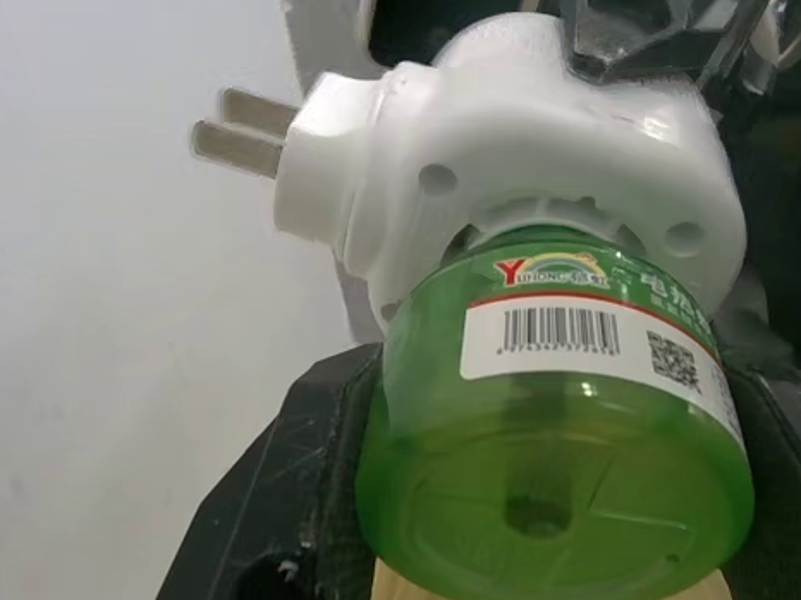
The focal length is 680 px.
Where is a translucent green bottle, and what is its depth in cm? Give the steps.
Position in the image: (554, 468)
Edge pixels: (370, 420), (736, 420)
Apparent size = 736 − 370 = 366 px
Physical size ≈ 3.8 cm
Distance = focal length × physical size ÷ apparent size = 680 × 3.8 ÷ 366 = 7.1 cm
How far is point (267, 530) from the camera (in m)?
0.061
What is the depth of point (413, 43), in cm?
18.2
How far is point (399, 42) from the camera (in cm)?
18.3
